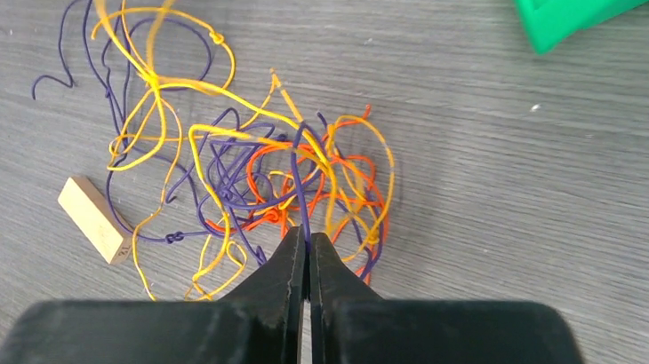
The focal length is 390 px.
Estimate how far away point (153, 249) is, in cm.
27.7
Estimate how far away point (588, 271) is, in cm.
17.3
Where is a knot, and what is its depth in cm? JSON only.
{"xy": [172, 238], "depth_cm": 26.9}
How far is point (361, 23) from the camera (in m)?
0.218
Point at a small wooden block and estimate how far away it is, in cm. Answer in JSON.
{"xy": [84, 203], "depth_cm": 28.7}
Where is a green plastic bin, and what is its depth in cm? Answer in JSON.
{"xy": [563, 7], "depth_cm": 14.2}
